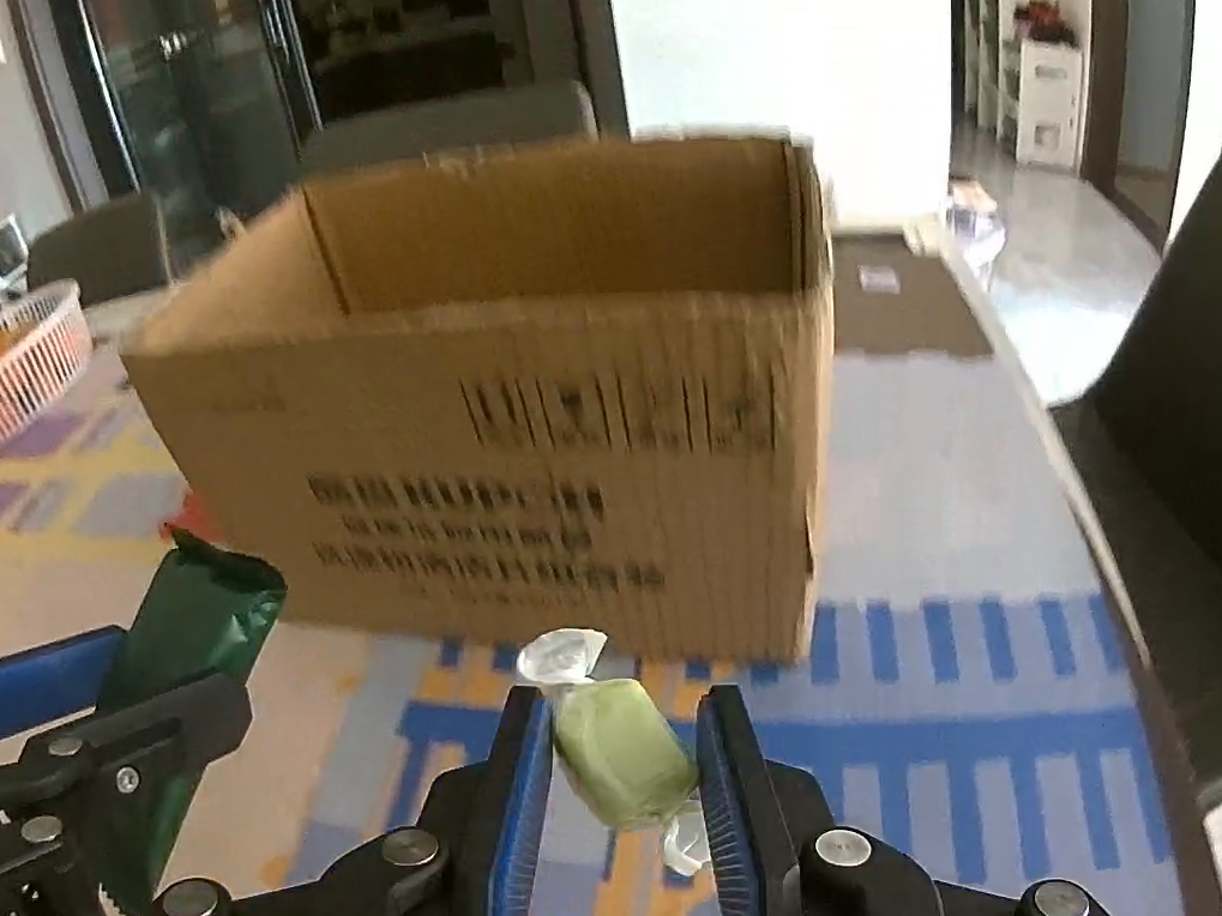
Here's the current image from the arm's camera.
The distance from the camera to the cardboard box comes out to 19 cm.
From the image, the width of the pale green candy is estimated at 2 cm.
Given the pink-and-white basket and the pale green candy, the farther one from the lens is the pink-and-white basket.
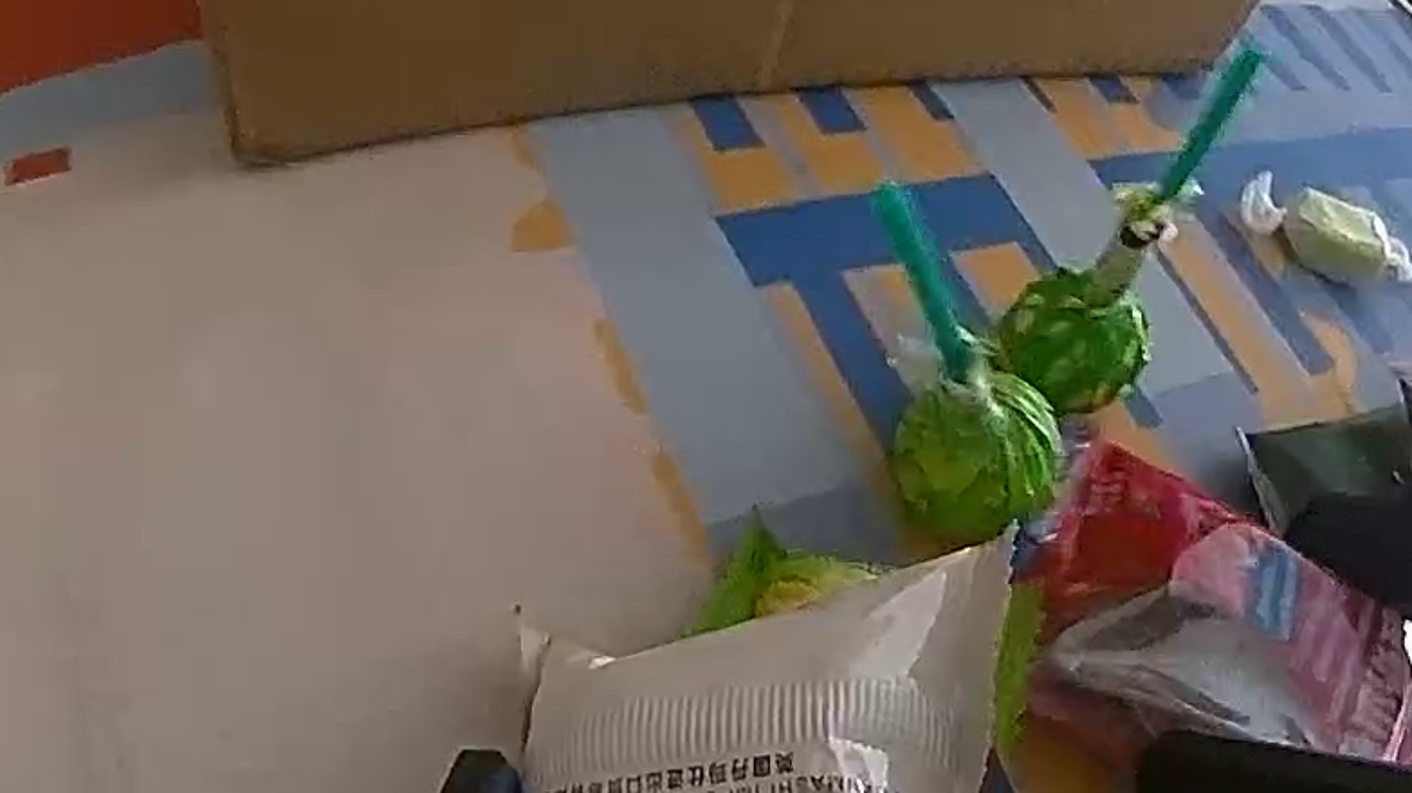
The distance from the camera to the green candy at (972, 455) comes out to 15 cm.
